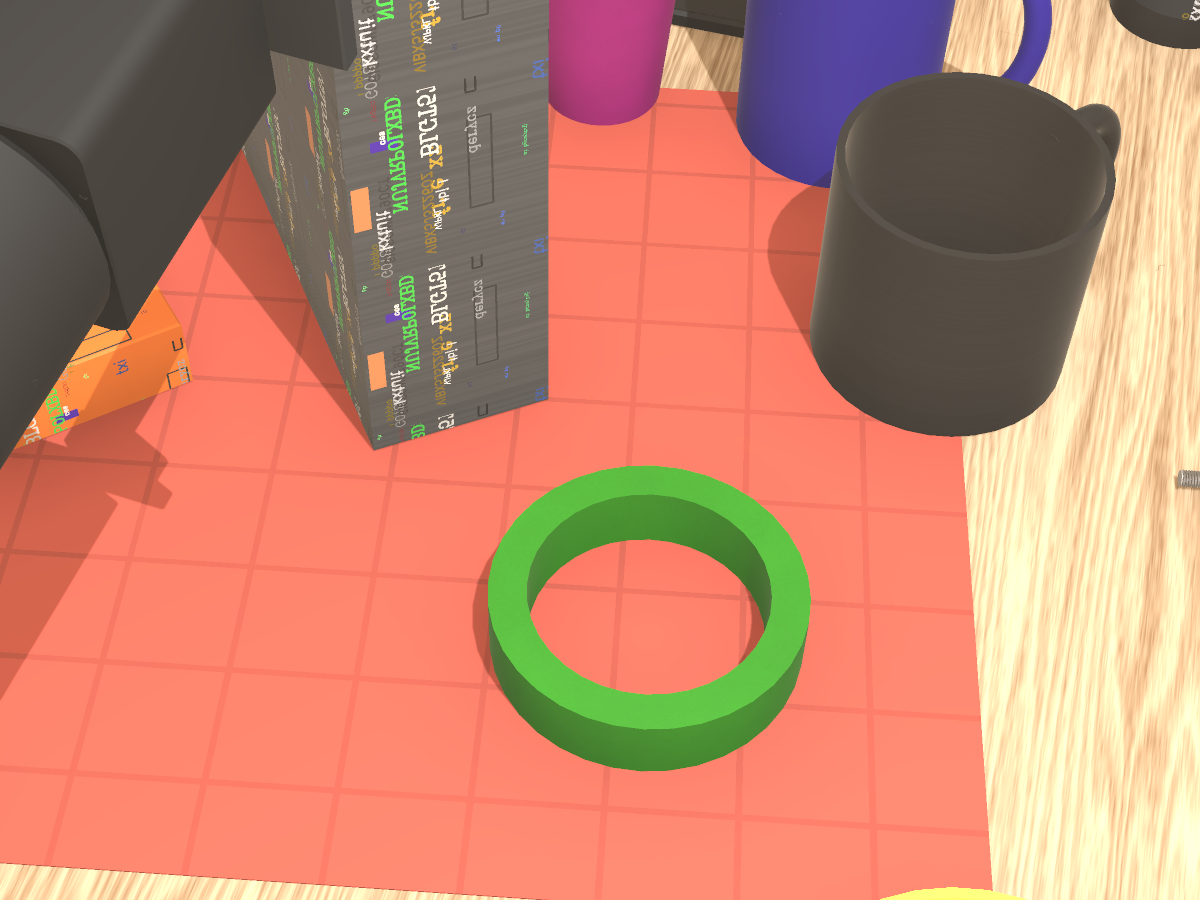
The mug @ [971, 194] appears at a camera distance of 718 mm.
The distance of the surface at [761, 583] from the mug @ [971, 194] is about 181 mm.
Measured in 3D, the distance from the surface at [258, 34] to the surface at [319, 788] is 282 mm.
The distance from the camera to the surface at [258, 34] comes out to 379 mm.
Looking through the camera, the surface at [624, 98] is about 778 mm away.
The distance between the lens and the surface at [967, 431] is 687 mm.
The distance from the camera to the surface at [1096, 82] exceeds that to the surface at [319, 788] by 218 mm.
